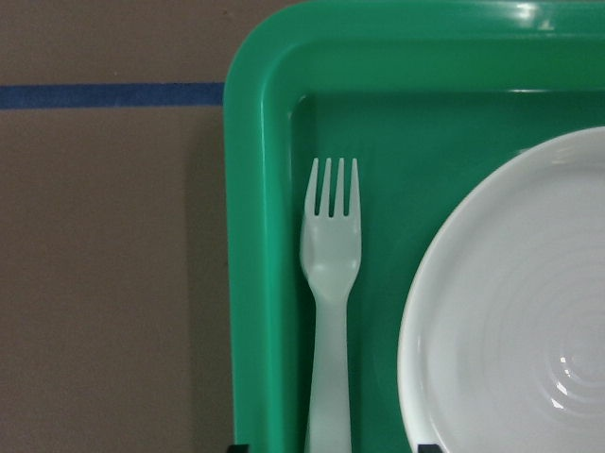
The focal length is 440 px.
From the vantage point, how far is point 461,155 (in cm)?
18.7

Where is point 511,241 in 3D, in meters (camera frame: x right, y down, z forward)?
(0.088, 0.005, 0.185)

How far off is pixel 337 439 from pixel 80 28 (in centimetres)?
19.6

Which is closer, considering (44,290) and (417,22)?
(417,22)

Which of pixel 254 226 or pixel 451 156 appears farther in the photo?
pixel 451 156

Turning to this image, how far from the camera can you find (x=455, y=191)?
7.39 inches

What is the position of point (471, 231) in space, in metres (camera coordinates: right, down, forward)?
(0.068, 0.001, 0.179)

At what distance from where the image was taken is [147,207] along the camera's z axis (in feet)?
0.600

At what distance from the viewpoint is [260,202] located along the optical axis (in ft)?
0.503

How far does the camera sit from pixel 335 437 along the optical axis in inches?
6.76

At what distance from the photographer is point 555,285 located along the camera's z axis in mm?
187

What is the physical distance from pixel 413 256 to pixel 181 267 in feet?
0.322

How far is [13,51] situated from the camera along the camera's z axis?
7.06 inches

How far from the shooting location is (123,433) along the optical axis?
7.23 inches

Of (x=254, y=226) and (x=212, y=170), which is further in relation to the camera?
(x=212, y=170)

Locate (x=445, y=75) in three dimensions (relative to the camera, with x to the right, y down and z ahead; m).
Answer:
(0.057, -0.061, 0.176)

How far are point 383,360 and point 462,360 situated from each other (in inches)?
1.30

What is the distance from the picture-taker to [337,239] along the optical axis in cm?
17.9

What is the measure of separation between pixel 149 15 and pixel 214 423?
17.3 cm

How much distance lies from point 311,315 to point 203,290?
46mm

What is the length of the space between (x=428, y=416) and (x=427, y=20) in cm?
15.3
